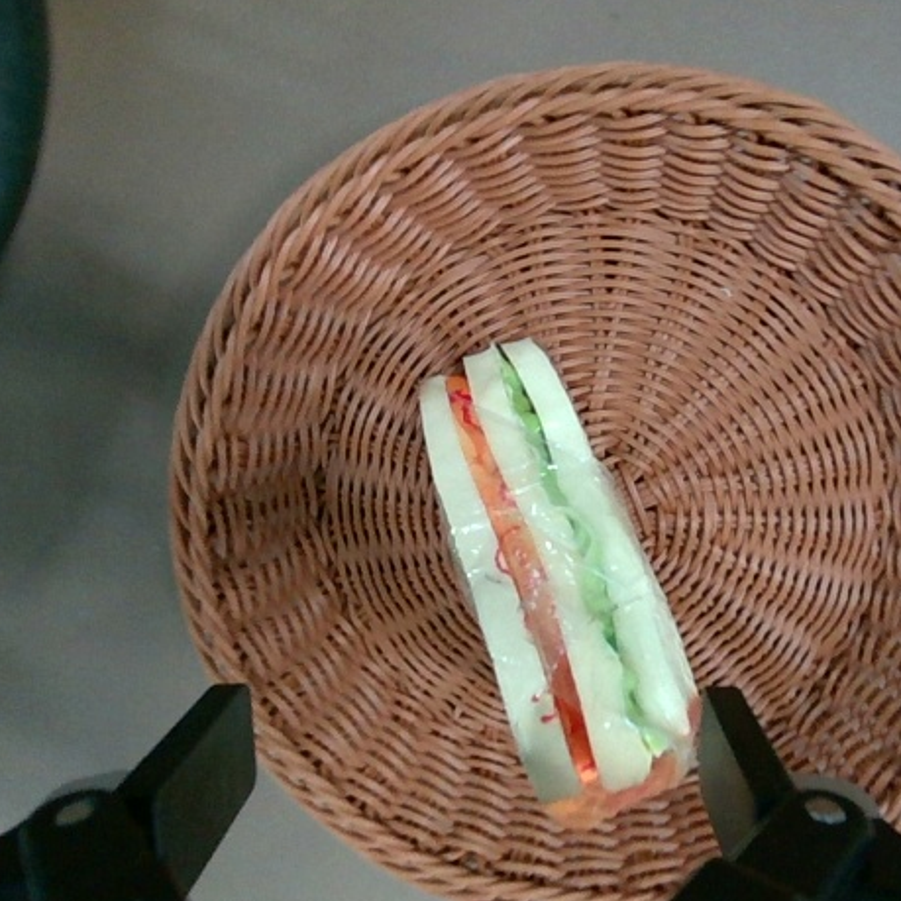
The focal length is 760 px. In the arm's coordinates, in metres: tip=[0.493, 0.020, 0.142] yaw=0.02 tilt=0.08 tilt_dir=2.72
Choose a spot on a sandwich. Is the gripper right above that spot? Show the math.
Sandwich: at (554, 583)
Spot straight below the gripper: (506, 621)
Gap right in the image: about 0.013 m
Gap up in the image: about 0.010 m
Image right, in the arm's axes = (cos(yaw), sin(yaw)) = (cos(0.02), sin(0.02)) = (1.000, 0.020)
Image up, in the arm's axes = (-sin(yaw), cos(yaw)) = (-0.020, 1.000)
Move = gap right * image right + gap up * image up = 0.013 * (1.000, 0.020) + 0.010 * (-0.020, 1.000) = (0.013, 0.010) m
Target = tip + move = (0.493, 0.020) + (0.013, 0.010) = (0.506, 0.030) m
Distance to move = sqrt(0.013^2 + 0.010^2) = 0.016 m
Lined up (within 0.02 m)? 0.016 < 0.02, so yes
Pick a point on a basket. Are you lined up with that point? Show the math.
Basket: at (848, 307)
Spot straight below the gripper: (506, 621)
Gap right in the image: about 0.114 m
Gap up in the image: about 0.089 m
Image right, in the arm's axes = (cos(yaw), sin(yaw)) = (cos(0.02), sin(0.02)) = (1.000, 0.020)
Image up, in the arm's axes = (-sin(yaw), cos(yaw)) = (-0.020, 1.000)
Move = gap right * image right + gap up * image up = 0.114 * (1.000, 0.020) + 0.089 * (-0.020, 1.000) = (0.112, 0.091) m
Target = tip + move = (0.493, 0.020) + (0.112, 0.091) = (0.605, 0.111) m
Distance to move = sqrt(0.112^2 + 0.091^2) = 0.144 m
Lined up (within 0.02 m)? 0.144 >= 0.02, so no
